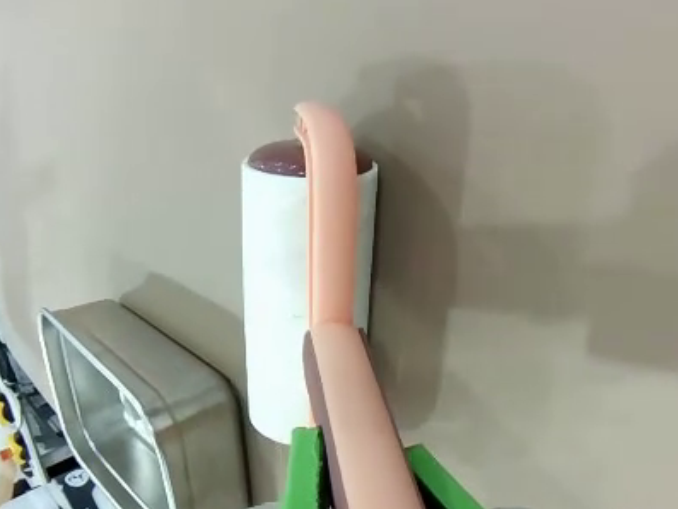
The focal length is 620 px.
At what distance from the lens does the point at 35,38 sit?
456 mm

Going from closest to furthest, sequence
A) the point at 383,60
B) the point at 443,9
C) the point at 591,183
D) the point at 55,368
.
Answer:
the point at 591,183 → the point at 443,9 → the point at 383,60 → the point at 55,368

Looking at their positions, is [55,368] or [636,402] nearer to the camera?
[636,402]

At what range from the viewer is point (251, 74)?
0.25m

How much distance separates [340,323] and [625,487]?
0.10 metres

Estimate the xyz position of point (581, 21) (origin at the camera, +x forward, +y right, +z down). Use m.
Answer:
(0.148, 0.063, -0.063)

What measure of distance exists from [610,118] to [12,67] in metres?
0.55

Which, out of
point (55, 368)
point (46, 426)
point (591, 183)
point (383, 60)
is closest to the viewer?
point (591, 183)

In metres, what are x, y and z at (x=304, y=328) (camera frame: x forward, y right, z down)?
(0.198, -0.011, 0.024)

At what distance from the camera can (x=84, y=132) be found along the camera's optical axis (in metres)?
0.41

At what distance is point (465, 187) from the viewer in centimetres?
19.0

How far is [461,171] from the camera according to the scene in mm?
189

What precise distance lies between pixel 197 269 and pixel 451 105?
0.610 ft

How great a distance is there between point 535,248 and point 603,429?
2.33 inches

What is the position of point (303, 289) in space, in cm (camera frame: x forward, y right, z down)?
(19.4, -1.1, 1.1)

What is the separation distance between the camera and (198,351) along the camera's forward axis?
1.139 feet

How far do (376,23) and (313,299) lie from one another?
0.317ft

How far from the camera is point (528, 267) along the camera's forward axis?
0.589 feet

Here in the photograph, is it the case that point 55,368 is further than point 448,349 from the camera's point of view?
Yes

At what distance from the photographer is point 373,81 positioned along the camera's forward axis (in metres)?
0.21

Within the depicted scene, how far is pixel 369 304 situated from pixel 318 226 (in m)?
0.07

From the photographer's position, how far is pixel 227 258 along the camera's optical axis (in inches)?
11.79

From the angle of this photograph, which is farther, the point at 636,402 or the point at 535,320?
the point at 535,320
